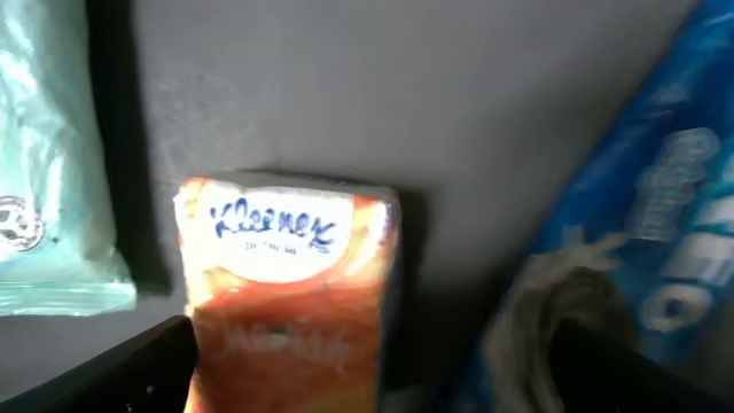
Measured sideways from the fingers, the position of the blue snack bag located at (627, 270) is 7.3cm right.
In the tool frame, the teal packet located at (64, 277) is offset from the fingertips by 8.0cm left, 1.2cm up and 0.9cm forward.
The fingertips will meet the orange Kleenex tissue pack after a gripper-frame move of 1.7cm left, 2.8cm up and 0.3cm forward.
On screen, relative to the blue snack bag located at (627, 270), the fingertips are lower.
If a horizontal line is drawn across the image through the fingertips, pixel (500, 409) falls below it.
